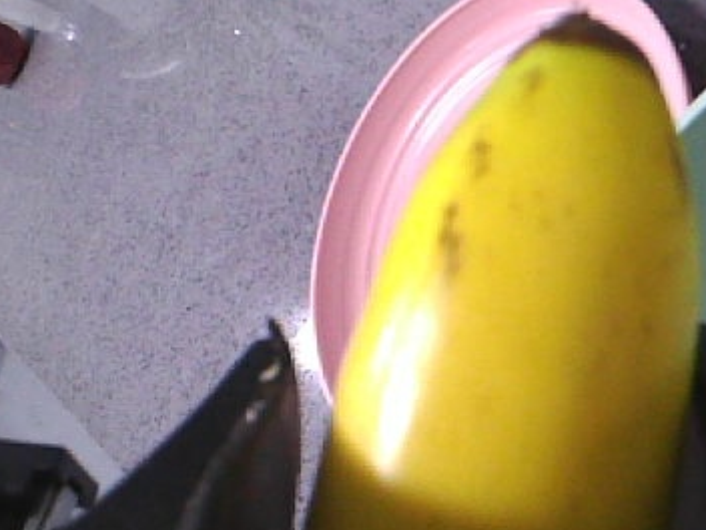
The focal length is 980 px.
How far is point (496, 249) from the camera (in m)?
0.088
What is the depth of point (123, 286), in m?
0.647
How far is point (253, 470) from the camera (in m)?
0.089
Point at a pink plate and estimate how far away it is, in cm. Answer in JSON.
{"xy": [448, 67], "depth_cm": 42.7}
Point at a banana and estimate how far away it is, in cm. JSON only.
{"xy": [492, 498], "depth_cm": 8.1}
